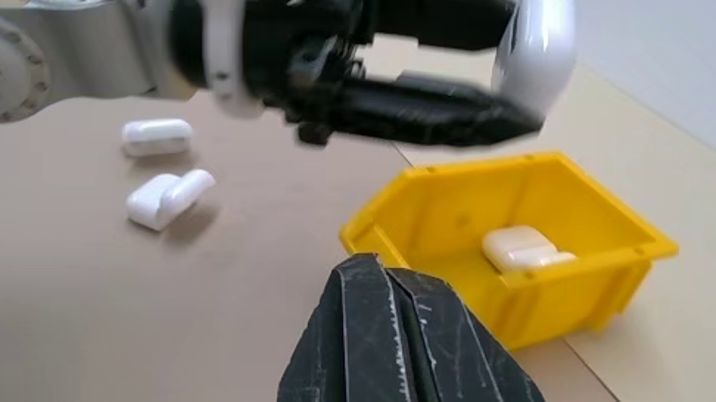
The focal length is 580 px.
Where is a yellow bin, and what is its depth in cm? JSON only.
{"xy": [570, 287], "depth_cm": 31.8}
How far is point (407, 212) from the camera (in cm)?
37.3
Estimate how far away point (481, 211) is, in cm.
40.2
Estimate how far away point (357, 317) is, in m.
0.070
